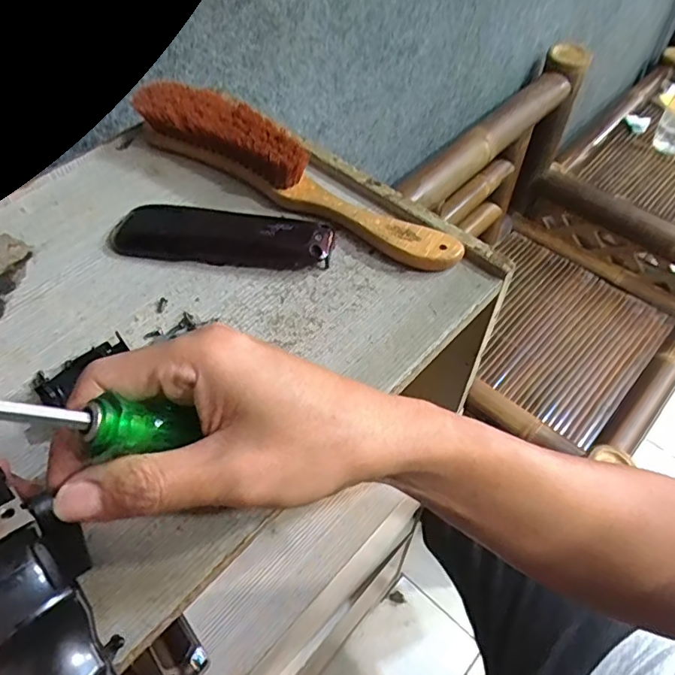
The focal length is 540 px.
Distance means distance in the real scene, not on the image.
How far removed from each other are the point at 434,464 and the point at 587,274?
3.380 ft

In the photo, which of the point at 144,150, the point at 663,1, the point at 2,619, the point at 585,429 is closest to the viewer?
the point at 2,619

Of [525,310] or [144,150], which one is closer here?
[144,150]

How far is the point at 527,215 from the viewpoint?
117.4 cm

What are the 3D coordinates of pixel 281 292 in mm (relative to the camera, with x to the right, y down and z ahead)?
(-35, -28, 338)

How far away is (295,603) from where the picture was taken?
1.618 ft

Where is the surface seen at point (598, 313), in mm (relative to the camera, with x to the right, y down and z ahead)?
(532, -50, 1108)

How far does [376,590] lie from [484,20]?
0.996 m

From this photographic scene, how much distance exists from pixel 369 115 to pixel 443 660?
0.952 metres

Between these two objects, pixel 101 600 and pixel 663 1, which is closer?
pixel 101 600

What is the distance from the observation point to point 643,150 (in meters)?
1.313

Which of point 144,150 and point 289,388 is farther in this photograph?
point 144,150

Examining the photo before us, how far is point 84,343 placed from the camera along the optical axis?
0.318m

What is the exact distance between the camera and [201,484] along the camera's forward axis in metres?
0.206

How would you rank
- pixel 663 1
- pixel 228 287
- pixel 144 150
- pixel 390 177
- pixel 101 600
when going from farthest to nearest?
pixel 663 1 → pixel 390 177 → pixel 144 150 → pixel 228 287 → pixel 101 600

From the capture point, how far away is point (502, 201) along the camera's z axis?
1075mm

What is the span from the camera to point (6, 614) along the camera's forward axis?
0.657 feet

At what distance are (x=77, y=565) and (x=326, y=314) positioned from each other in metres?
0.182

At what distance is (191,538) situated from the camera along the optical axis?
0.256 metres

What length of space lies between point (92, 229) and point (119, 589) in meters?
0.233

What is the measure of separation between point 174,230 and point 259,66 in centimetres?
27.6

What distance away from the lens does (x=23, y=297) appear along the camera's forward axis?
1.103 feet

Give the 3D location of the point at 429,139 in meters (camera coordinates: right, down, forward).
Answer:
(0.144, -0.310, 0.851)
